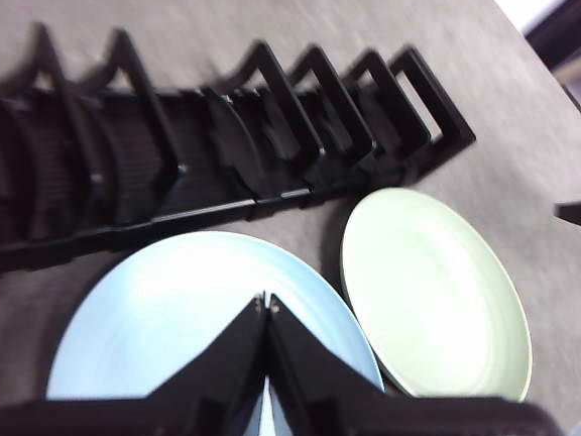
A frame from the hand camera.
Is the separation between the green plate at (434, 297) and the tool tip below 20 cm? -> No.
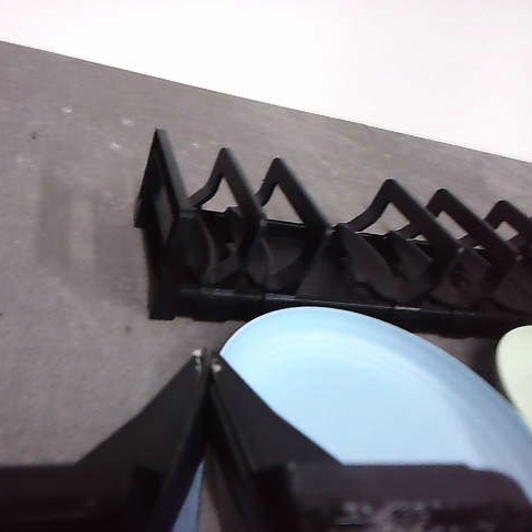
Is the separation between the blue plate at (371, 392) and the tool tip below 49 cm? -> Yes.
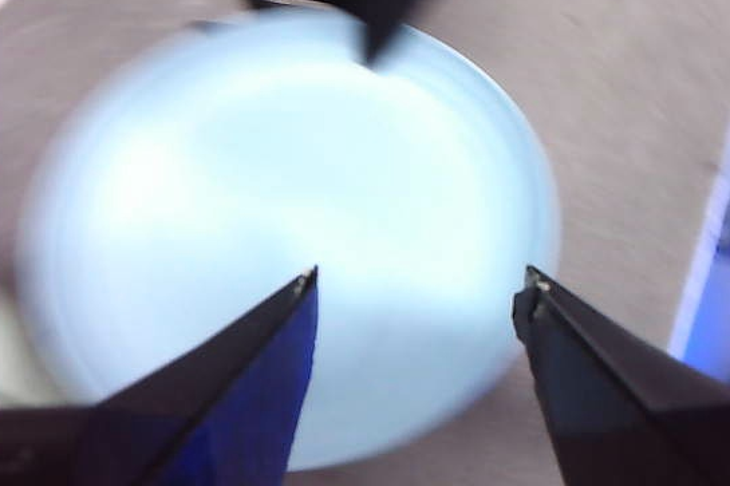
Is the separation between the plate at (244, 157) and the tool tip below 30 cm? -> Yes.
